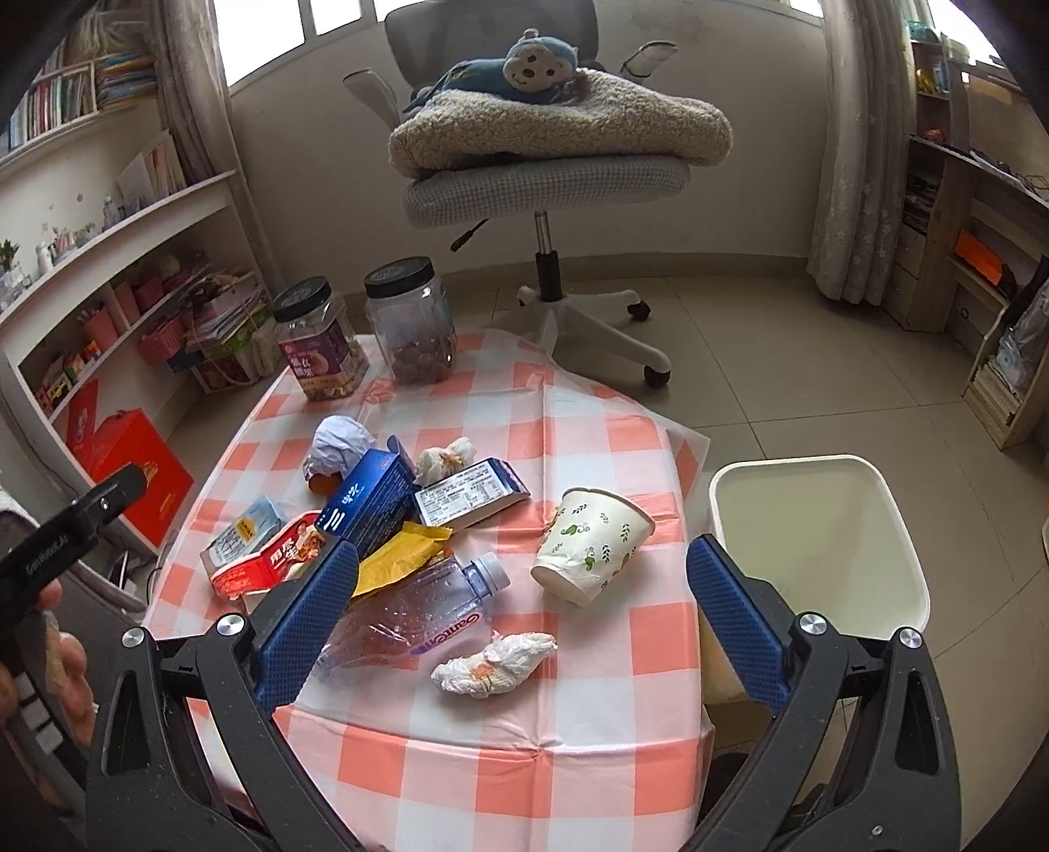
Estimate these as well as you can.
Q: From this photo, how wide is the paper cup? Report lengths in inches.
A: approx. 3.6 inches
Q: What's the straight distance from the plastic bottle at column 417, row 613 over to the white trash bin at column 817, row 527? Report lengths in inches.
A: approx. 17.9 inches
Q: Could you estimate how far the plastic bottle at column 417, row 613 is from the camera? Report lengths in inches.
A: approx. 10.6 inches
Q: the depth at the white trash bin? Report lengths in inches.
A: approx. 15.3 inches
